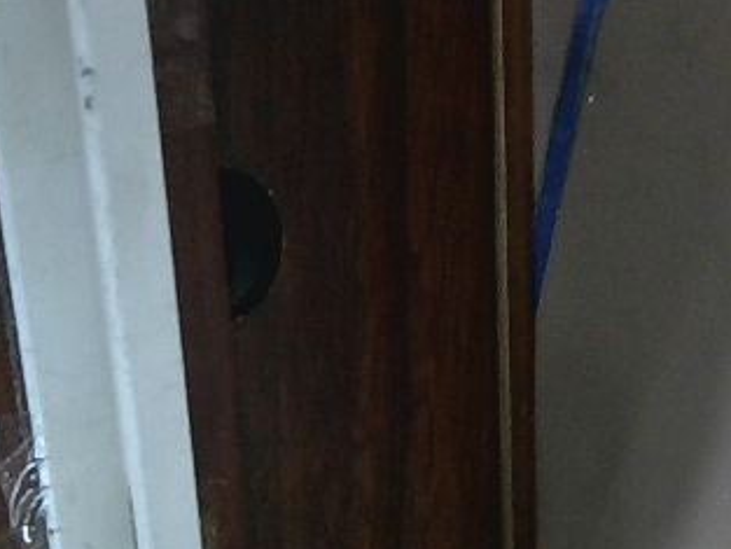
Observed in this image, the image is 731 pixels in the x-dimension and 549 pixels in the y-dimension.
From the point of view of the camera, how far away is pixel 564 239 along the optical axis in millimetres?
333

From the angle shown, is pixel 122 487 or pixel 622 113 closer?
pixel 122 487

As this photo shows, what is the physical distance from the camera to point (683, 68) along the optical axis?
0.29 metres

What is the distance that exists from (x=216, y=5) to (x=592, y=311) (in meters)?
0.15

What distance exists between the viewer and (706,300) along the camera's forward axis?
30.1 cm

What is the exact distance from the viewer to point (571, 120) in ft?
1.05

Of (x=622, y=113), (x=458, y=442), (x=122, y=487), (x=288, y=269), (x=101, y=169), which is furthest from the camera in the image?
(x=458, y=442)

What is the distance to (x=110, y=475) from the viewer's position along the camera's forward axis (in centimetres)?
24.1

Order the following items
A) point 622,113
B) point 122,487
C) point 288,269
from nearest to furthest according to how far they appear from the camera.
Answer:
1. point 122,487
2. point 288,269
3. point 622,113

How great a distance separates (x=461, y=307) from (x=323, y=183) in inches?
2.51

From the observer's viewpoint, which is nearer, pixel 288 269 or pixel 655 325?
pixel 288 269

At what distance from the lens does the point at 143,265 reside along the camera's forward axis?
0.21 m

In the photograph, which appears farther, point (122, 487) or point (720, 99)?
point (720, 99)

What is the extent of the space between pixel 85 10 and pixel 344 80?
0.10 meters

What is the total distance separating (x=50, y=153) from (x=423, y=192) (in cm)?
11.8

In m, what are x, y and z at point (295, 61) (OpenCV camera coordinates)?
(-0.018, -0.053, 0.273)

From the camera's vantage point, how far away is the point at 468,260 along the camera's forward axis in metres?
0.32

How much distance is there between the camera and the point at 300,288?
284mm

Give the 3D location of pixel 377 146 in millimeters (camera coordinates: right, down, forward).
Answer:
(3, -34, 295)

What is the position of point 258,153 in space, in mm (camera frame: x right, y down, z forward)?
(-27, -30, 270)

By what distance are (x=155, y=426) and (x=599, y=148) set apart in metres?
0.16

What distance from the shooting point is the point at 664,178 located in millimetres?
304

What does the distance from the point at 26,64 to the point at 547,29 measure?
0.16m
